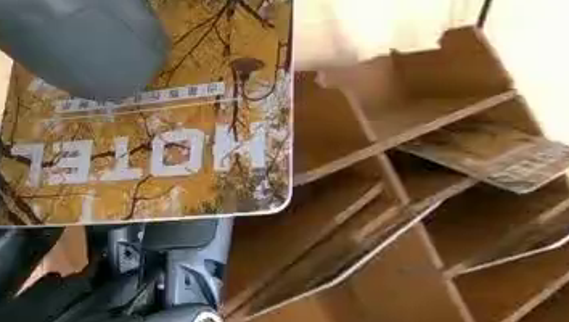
Judging by eye, point (524, 152) is 34 cm from the camera.
Of the pair point (248, 301) and point (429, 155), the one farther out is point (429, 155).
The depth of point (283, 268) is 25 cm.
The depth of point (356, 226) is 27 cm.
Seen from the camera, point (473, 239) lies at a depth of 31 cm.
From the viewpoint of this photo, point (267, 287) is 24 cm away.
